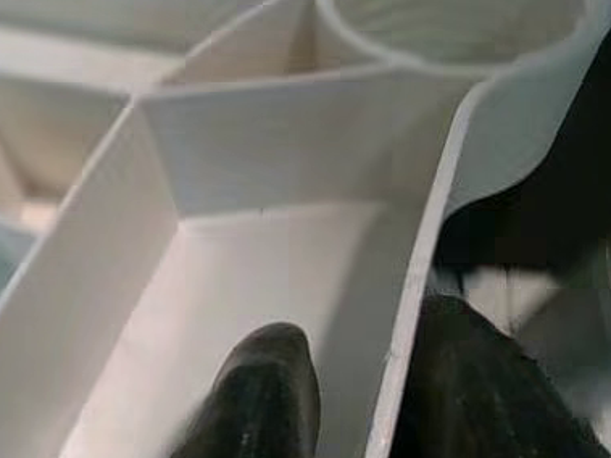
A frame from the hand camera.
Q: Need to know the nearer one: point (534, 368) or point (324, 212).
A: point (534, 368)
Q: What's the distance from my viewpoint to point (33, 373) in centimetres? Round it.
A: roughly 10 cm
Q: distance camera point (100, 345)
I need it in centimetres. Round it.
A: roughly 12 cm
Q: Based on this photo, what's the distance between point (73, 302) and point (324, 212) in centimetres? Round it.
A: roughly 5 cm
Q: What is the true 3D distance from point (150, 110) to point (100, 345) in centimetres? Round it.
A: roughly 5 cm
